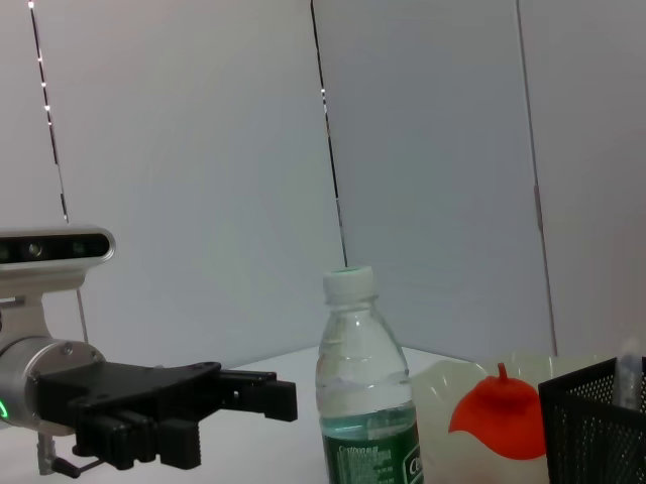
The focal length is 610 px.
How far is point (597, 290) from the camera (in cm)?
60.8
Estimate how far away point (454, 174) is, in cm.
75.4
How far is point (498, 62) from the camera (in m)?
0.669
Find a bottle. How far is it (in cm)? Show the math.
Pixel: (363, 404)
Opposite edges: (316, 383), (408, 373)
Span in the image = sqrt((408 - 316)^2 + (383 - 373)^2) = 93 px
True span: about 5.7 cm
Depth = focal length * true span / span in the image = 610 * 5.7 / 93 = 37.4 cm
